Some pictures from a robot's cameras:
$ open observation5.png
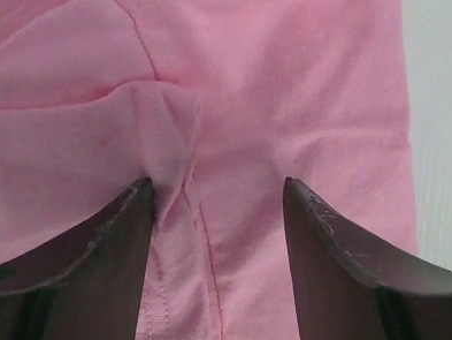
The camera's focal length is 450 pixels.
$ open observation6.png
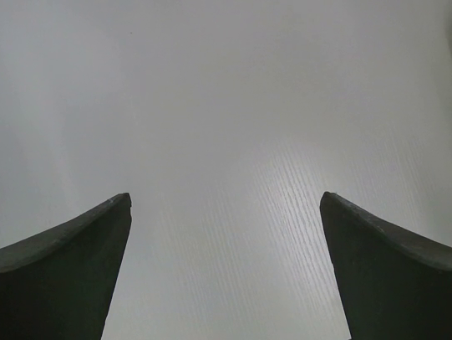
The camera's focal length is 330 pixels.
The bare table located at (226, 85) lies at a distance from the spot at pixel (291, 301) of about 25.6cm.
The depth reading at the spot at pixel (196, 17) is 37.0cm.
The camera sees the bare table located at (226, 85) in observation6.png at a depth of 37.2cm.
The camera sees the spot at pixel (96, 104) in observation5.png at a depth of 13.4cm.
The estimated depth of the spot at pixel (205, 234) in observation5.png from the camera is 15.4cm.
